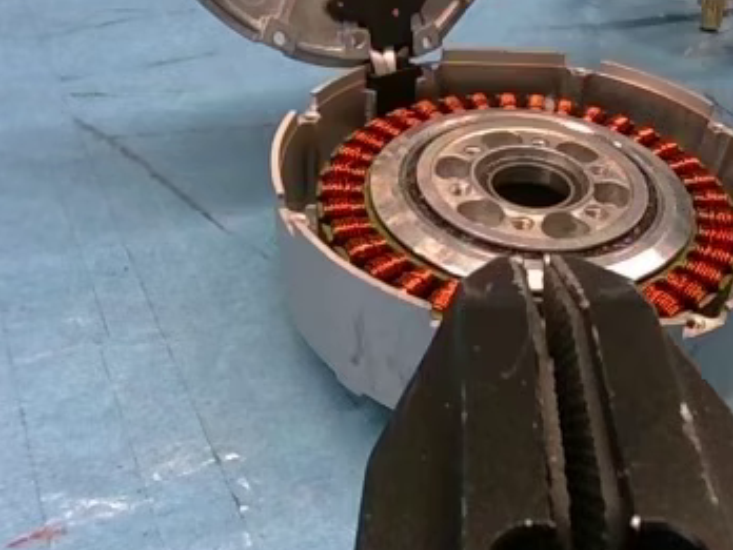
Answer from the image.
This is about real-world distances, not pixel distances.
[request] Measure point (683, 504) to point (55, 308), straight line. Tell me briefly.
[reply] About 13.6 cm, straight-line.
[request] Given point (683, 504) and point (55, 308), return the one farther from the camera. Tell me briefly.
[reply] That would be point (55, 308).
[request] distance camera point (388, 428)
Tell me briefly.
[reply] Around 7.5 cm.
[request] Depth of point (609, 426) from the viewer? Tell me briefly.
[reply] Estimated at 6.9 cm.
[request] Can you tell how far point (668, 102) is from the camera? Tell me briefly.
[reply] 17.4 cm or so.
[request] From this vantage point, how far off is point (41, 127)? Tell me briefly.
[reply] Roughly 22.1 cm.
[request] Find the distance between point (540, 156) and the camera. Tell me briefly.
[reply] Around 16.1 cm.
